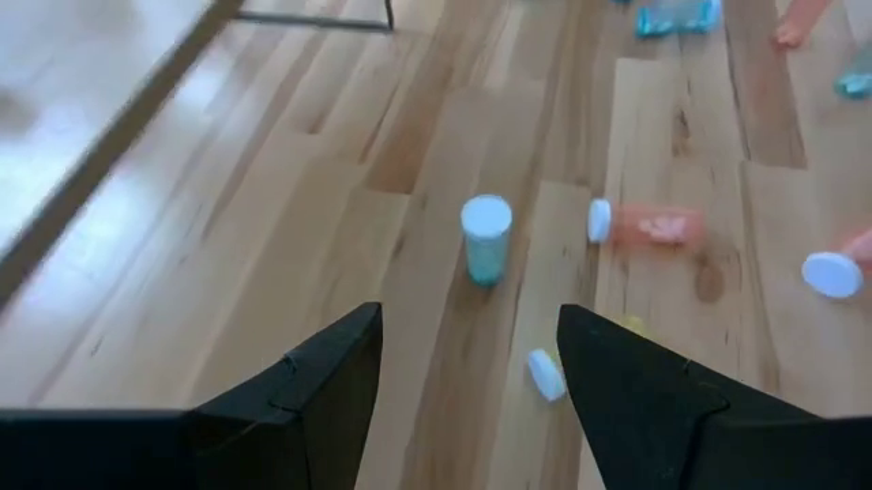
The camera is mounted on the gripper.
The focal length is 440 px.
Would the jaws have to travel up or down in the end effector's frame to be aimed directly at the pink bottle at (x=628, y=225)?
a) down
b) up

a

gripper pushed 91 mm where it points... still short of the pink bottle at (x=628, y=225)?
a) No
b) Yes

b

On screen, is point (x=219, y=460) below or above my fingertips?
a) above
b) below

b

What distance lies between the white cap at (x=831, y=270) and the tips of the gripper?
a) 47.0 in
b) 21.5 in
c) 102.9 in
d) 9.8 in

d

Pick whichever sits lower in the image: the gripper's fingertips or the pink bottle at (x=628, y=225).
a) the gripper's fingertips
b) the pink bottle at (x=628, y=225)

a

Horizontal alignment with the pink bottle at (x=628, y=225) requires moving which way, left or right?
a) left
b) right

b

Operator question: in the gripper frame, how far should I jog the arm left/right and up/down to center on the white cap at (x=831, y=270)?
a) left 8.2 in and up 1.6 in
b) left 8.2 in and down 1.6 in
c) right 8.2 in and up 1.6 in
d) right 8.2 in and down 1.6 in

d

